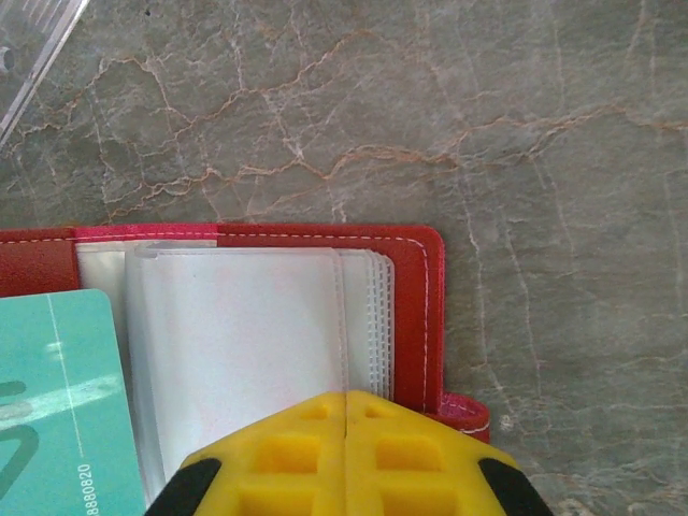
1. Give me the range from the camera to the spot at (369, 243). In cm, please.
9.9
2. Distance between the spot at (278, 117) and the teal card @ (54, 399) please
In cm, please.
8.6
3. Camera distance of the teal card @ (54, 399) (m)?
0.098
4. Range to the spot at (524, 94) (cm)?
8.8
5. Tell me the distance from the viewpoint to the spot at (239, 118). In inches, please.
4.2
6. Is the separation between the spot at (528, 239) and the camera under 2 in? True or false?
false
